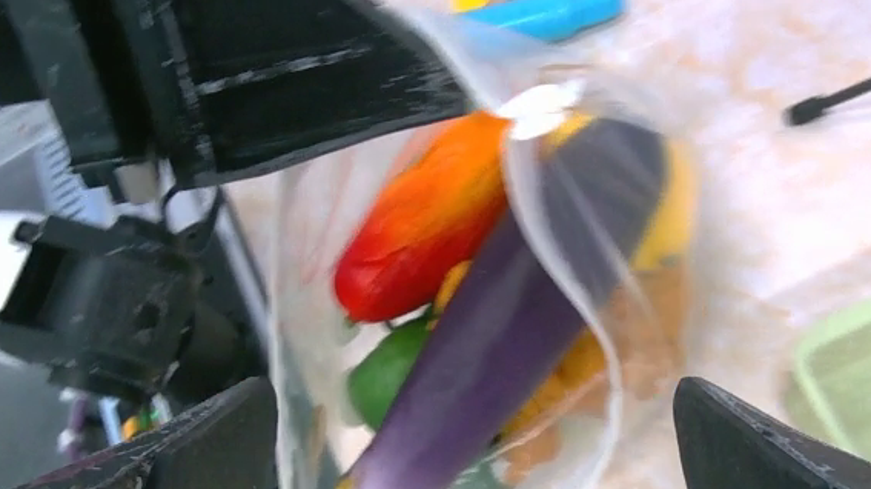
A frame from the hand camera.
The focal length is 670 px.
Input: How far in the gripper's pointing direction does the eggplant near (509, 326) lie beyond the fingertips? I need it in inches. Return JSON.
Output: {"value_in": 2.3}
